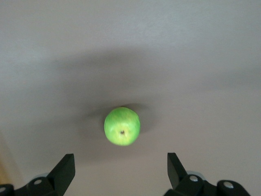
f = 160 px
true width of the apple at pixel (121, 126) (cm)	7.5
